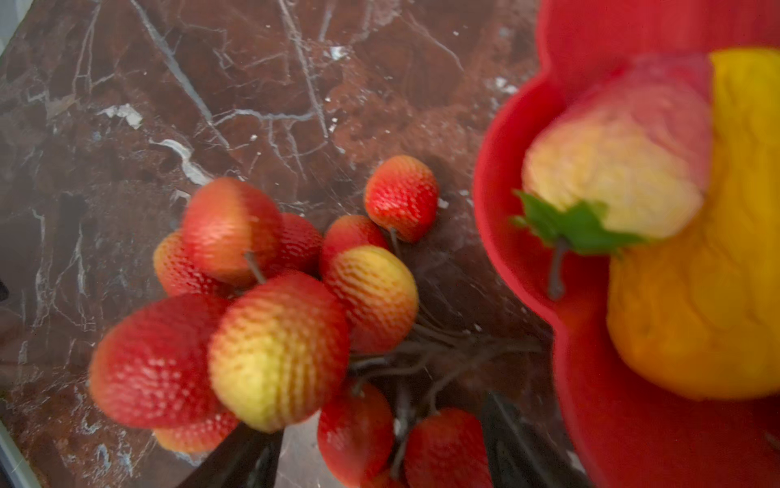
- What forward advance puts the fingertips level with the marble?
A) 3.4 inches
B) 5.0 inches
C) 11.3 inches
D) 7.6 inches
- D)
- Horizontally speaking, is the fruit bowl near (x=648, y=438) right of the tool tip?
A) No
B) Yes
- B)
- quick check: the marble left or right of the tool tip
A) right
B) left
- B)
